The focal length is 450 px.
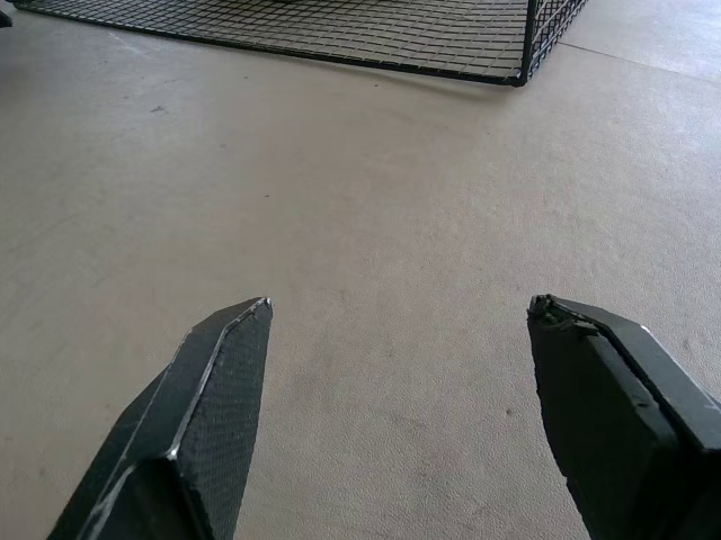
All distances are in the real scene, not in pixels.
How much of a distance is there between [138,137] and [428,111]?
0.16 metres

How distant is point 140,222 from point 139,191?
24 mm

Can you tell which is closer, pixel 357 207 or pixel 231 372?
pixel 231 372

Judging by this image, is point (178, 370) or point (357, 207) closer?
point (178, 370)

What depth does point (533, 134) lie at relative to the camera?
0.21 meters

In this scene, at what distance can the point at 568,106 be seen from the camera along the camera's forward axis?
0.22 m

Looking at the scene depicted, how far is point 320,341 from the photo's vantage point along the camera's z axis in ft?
0.46

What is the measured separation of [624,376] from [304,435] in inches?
3.22

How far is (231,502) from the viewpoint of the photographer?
2.77 inches

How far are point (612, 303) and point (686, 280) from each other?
27 mm

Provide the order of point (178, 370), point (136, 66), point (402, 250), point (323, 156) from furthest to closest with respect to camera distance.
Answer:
1. point (136, 66)
2. point (323, 156)
3. point (402, 250)
4. point (178, 370)

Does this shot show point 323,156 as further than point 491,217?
Yes

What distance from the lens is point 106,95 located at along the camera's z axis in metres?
0.27

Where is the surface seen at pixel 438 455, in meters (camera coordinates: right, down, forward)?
(0.021, 0.048, 0.113)

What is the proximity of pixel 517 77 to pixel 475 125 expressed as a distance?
0.05 metres

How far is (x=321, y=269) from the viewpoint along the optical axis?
0.16 metres

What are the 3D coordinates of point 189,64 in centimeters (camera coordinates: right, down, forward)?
(-10.9, -13.5, 29.1)

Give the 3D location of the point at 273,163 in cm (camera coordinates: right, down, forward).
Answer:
(-3.9, -5.1, 21.2)

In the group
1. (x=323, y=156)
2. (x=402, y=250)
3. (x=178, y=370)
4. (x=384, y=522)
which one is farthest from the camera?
(x=323, y=156)

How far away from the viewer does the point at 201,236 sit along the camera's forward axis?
0.18 metres

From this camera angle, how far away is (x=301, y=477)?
11.3 centimetres

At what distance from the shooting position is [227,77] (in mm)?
275

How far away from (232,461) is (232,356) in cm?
1.7
